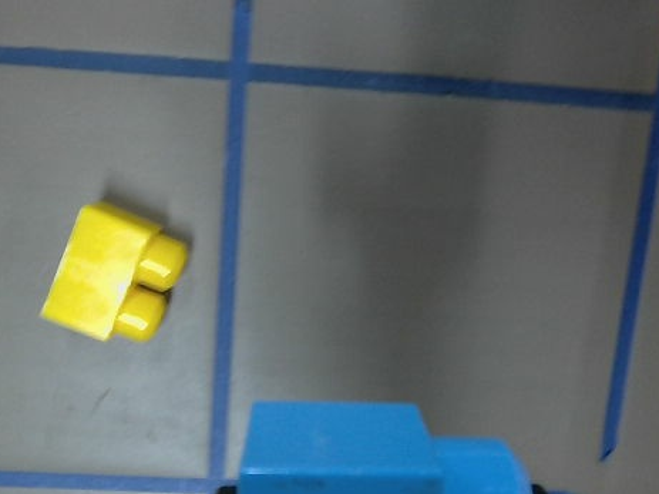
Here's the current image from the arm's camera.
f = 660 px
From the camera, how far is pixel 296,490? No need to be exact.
11 centimeters, roughly.
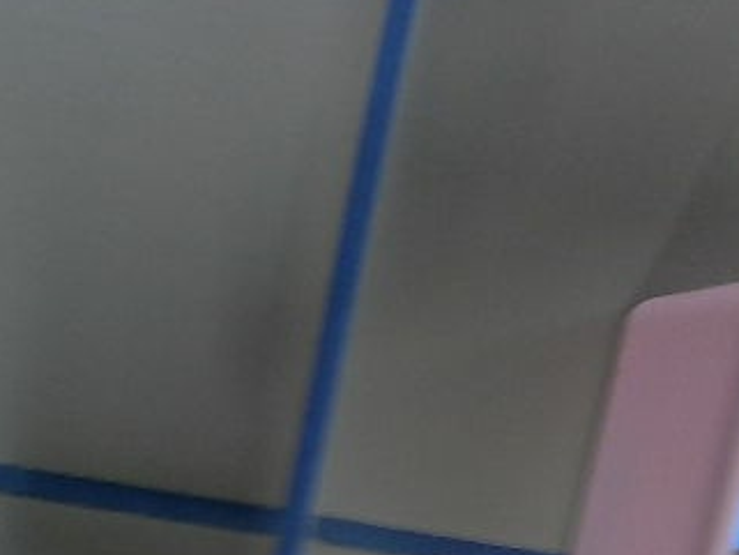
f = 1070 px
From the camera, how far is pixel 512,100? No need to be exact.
40 centimeters, roughly.
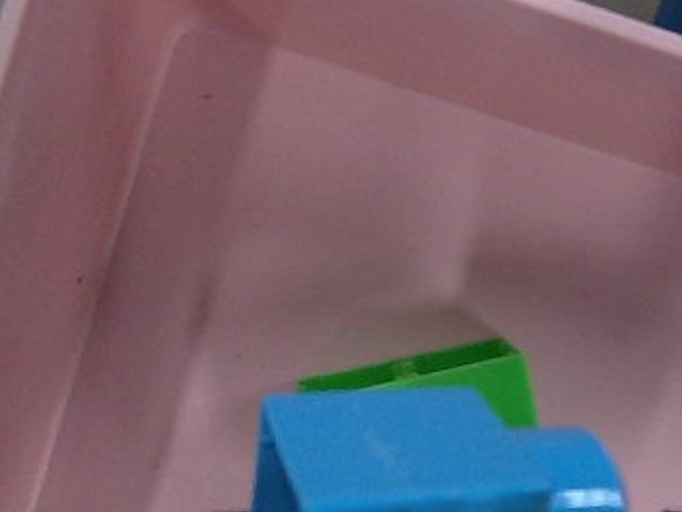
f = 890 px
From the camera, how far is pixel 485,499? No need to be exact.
14 centimeters, roughly.
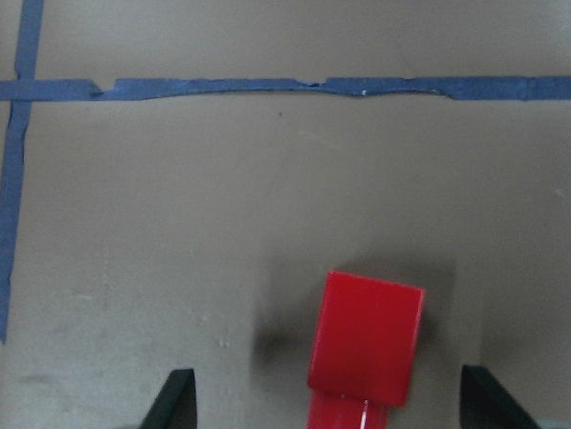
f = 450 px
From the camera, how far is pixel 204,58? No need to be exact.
19 centimeters, roughly.
